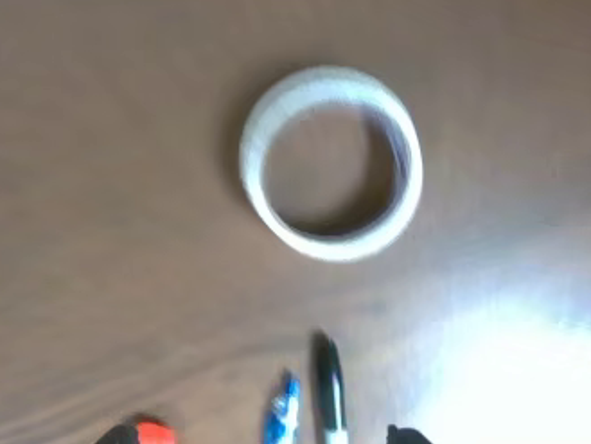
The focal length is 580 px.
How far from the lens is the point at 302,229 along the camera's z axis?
32.4 cm

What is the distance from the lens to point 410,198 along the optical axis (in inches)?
12.06

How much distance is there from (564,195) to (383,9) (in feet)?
0.481

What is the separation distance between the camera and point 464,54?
1.081 ft

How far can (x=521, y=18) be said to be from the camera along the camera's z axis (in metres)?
0.332

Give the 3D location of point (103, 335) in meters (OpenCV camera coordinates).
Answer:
(-0.106, 0.063, 0.315)

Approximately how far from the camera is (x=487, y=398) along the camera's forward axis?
342 millimetres

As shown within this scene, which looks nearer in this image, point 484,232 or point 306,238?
point 306,238

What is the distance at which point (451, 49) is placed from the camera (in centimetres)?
32.9

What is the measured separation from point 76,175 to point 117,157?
0.024 meters

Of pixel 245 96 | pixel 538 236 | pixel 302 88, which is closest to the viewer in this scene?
pixel 302 88

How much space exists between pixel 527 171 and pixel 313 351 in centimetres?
15.8

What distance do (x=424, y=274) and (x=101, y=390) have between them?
0.633ft

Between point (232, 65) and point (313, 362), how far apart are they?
0.170 meters

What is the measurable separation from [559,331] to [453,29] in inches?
7.21

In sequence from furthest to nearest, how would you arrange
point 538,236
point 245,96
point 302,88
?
point 538,236, point 245,96, point 302,88

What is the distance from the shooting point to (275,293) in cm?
32.5

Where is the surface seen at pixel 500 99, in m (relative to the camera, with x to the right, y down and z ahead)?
(0.114, -0.068, 0.333)

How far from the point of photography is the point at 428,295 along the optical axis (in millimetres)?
335

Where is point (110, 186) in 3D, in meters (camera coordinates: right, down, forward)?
(-0.100, -0.019, 0.312)

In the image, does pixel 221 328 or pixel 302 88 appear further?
pixel 221 328

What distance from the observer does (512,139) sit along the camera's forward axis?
335 millimetres

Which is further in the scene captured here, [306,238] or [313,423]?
[313,423]
